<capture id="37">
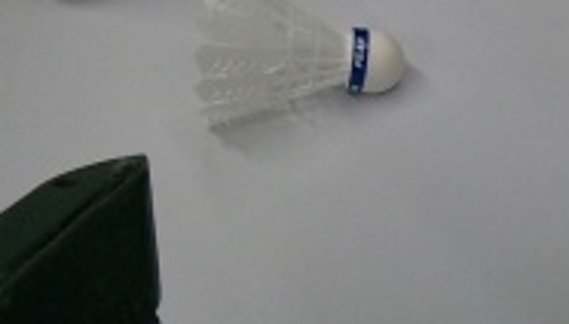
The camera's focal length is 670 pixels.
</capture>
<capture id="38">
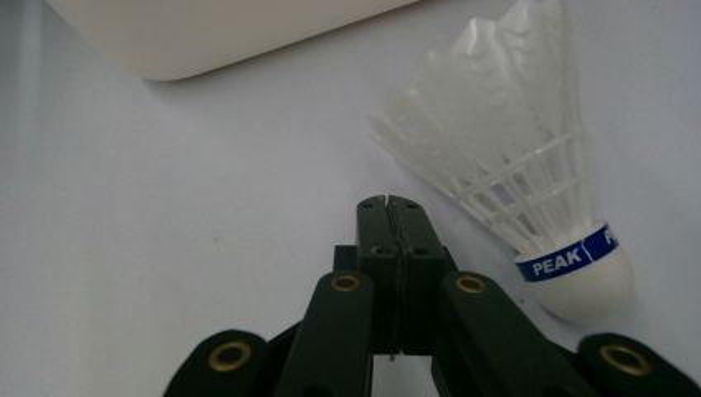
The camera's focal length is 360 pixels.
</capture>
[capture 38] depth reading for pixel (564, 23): 15.3 centimetres
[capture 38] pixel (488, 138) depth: 11.6 centimetres
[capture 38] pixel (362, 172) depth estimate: 13.7 centimetres
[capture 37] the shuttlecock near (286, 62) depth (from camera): 25.6 centimetres
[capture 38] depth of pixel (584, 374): 5.5 centimetres
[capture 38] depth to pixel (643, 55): 14.7 centimetres
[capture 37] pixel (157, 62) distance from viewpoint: 31.3 centimetres
